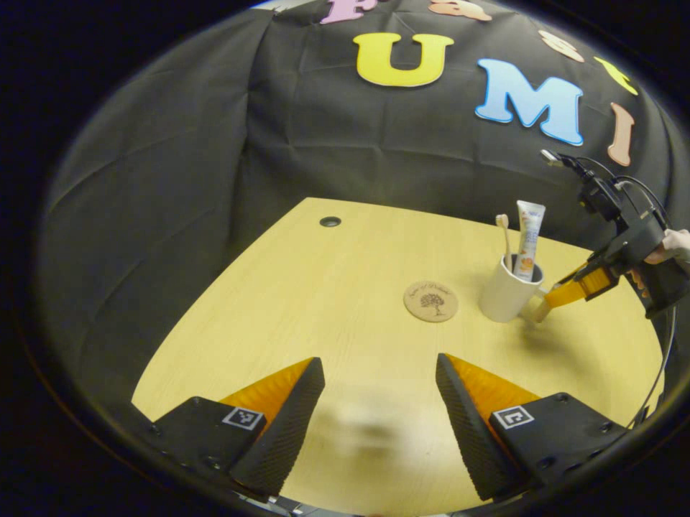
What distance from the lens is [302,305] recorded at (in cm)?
36.1

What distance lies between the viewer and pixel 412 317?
1.112ft

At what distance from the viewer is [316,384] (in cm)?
13.0

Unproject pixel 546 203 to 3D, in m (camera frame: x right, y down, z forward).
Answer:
(0.693, -0.229, 0.543)

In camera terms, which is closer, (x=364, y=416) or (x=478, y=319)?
(x=364, y=416)

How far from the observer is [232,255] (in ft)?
3.43

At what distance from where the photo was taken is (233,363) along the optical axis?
26.5cm

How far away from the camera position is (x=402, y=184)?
726 mm

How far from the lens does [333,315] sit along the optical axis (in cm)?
34.4

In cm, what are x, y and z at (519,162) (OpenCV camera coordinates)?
(54.9, -36.6, 51.7)

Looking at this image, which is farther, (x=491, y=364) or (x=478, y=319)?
(x=478, y=319)

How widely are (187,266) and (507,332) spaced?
1025 mm

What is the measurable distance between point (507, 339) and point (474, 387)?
0.28 meters

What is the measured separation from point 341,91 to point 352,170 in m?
0.35

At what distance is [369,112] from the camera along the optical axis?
613 mm

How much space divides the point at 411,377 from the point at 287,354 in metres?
0.17

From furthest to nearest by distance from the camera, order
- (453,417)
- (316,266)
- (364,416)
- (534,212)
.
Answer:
(316,266)
(534,212)
(364,416)
(453,417)

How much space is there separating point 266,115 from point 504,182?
95.8cm

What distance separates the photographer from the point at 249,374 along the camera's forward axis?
0.25m

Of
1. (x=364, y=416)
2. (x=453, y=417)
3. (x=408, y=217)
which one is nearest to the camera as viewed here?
(x=453, y=417)

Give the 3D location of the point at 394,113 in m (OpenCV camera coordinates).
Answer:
(0.138, -0.538, 0.586)

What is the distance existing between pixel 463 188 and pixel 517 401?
2.469 feet

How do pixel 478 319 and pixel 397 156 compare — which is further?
pixel 397 156
